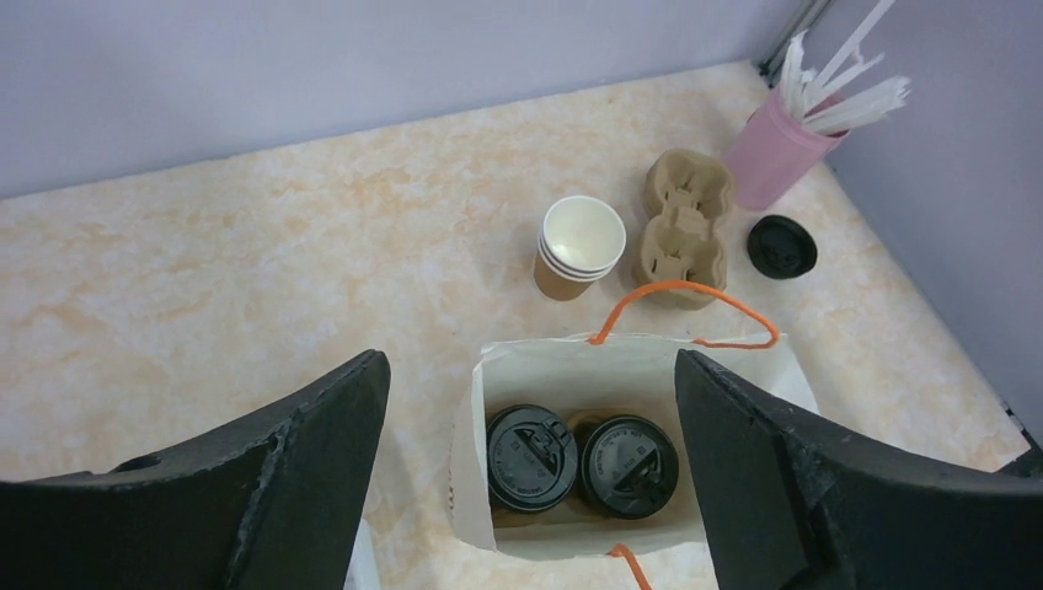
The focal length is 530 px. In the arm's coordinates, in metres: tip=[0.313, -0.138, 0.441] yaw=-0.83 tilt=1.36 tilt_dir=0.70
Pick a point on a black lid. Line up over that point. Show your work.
Black lid: pixel (534, 451)
Spot straight below the gripper: (475, 469)
Error right in the image: about 0.060 m
Error up in the image: about 0.039 m
Image right, in the arm's axes = (cos(yaw), sin(yaw)) = (cos(-0.83), sin(-0.83)) = (0.675, -0.738)
Image up, in the arm's axes = (-sin(yaw), cos(yaw)) = (0.738, 0.675)
Move = error right * image right + error up * image up = 0.060 * (0.675, -0.738) + 0.039 * (0.738, 0.675) = (0.069, -0.018) m
Goal = tip + move = (0.313, -0.138) + (0.069, -0.018) = (0.382, -0.156) m
Distance to move = sqrt(0.069^2 + (-0.018)^2) = 0.071 m
Lined up already (within 0.02 m)? 0.071 >= 0.02, so no
